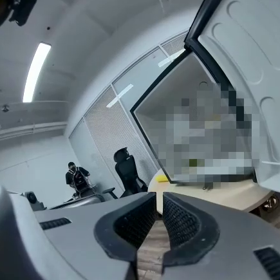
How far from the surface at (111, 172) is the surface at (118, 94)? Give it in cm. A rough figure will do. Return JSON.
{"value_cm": 167}
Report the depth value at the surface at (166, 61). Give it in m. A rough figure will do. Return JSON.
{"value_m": 1.31}
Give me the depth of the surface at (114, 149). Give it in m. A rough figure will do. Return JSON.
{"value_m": 2.05}
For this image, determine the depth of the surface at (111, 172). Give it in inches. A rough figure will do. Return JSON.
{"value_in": 87}
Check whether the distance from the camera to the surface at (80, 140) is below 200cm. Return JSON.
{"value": false}
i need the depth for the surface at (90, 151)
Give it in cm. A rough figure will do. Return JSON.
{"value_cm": 247}
